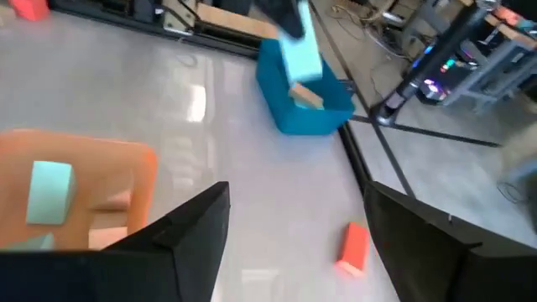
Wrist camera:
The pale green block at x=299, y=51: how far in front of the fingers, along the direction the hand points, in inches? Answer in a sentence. The approach-axis offset between the TCP and the pale green block at x=299, y=51 is 5.5 inches.
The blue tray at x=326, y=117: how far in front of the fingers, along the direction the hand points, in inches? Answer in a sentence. The approach-axis offset between the TCP and the blue tray at x=326, y=117 is 12.9 inches.
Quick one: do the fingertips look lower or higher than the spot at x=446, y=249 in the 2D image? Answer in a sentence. The fingertips are higher in the 2D image.
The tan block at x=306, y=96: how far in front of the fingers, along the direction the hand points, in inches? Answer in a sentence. The approach-axis offset between the TCP and the tan block at x=306, y=96 is 15.4 inches.
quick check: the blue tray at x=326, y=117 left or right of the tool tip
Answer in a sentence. The lateral correction needed for the blue tray at x=326, y=117 is to the right.
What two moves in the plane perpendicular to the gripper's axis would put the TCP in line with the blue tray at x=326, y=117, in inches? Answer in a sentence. The sideways and vertical offset from the gripper's axis to the blue tray at x=326, y=117 is 3.2 inches right and 1.9 inches down.
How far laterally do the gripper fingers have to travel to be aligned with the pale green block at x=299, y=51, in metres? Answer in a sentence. To line the gripper up with the pale green block at x=299, y=51, it needs to move 0.015 metres right.
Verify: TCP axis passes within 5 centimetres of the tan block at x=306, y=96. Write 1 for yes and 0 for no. 0
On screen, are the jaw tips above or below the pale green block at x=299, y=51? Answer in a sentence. In the frame, the jaw tips are below the pale green block at x=299, y=51.
